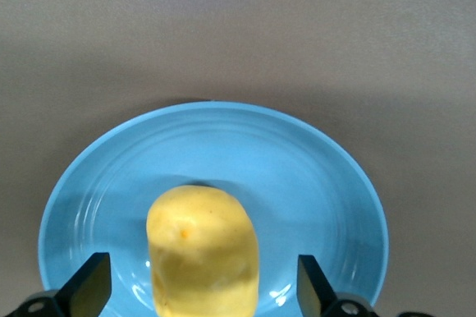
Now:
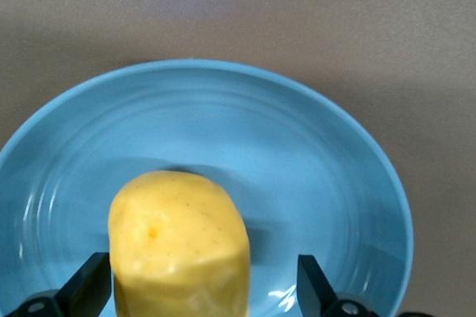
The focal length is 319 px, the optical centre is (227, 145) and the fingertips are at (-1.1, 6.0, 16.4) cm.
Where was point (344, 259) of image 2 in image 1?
[335, 253]
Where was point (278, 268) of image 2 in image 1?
[281, 262]
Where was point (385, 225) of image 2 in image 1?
[366, 225]
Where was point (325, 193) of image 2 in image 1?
[317, 199]
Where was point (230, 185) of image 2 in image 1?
[241, 195]
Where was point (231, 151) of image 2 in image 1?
[241, 168]
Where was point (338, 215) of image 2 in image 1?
[328, 217]
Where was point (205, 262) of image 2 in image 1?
[225, 255]
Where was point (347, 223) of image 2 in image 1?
[336, 223]
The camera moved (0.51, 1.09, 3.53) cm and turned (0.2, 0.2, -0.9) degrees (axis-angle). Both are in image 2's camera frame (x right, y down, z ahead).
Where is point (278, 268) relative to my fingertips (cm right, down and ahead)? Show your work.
In image 1: (281, 262)
Lens distortion: small
Without the rotation = (281, 262) rotated by (-0.2, -0.2, 0.9) degrees = (278, 264)
Disparity in y = 264 − 268 = -4 px, too small to triangulate
Estimated depth ≈ 16.6 cm
Right of the camera = (x − centre x) × depth ÷ focal length = (278 − 227) × 16.6 ÷ 319 = 2.7 cm
Down from the camera = (y − centre y) × depth ÷ focal length = (268 − 145) × 16.6 ÷ 319 = 6.4 cm
From the fingertips = (right, down, depth) − fingertips = (2.7, 6.4, 16.6) − (-1.1, 6.0, 16.4) = (3.8, 0.4, 0.2) cm
Would closing now pinch that exact spot? maybe
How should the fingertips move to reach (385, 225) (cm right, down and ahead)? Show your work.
In image 1: (366, 225)
Lens distortion: small
Without the rotation = (366, 225) rotated by (-0.2, -0.2, 0.9) degrees = (364, 228)
Disparity in x = 364 − 385 = -21 px
Pixels from centre = 364 − 227 = 137 px
Depth = (focal length × move right − pixels from centre × move ahead) ÷ disparity = (319 × 0.51 − 137 × 3.53) ÷ (-21) = (162.69 − 483.61) ÷ (-21) = -320.92 ÷ (-21) = 15.3 cm
Right of the camera = (x − centre x) × depth ÷ focal length = (385 − 227) × 15.3 ÷ 319 = 7.6 cm
Down from the camera = (y − centre y) × depth ÷ focal length = (225 − 145) × 15.3 ÷ 319 = 3.8 cm
From the fingertips = (right, down, depth) − fingertips = (7.6, 3.8, 15.3) − (-1.1, 6.0, 16.4) = (8.7, -2.2, -1.1) cm
Would closing now pinch that exact spot? no
